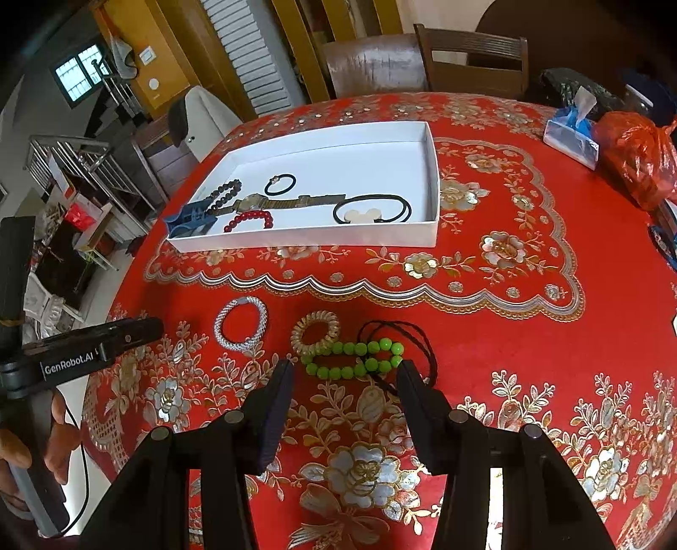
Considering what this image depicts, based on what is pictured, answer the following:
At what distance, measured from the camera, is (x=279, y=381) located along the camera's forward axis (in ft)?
0.327

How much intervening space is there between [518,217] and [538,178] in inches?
3.85

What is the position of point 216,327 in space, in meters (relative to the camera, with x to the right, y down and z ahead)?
(-0.124, 0.027, 0.237)

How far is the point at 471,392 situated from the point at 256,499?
0.183 meters

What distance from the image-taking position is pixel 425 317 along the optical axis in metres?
0.196

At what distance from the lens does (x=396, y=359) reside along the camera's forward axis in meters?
0.179

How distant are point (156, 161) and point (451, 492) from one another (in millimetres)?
1233

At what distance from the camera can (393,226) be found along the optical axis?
20.7 cm

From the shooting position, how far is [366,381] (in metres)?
0.183

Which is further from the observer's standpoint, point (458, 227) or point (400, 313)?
point (458, 227)

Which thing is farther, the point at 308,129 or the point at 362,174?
the point at 308,129

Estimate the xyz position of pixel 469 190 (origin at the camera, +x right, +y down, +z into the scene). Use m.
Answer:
(0.144, -0.123, 0.249)

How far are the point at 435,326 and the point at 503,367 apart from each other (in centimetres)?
6.3

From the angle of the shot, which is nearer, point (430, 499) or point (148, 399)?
point (430, 499)

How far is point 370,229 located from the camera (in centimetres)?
21.8

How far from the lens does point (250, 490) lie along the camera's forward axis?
0.518ft

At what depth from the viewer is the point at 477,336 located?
0.583 feet

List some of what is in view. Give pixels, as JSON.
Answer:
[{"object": "bright green bead bracelet", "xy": [353, 359]}, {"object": "gold spiral hair tie", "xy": [315, 334]}]
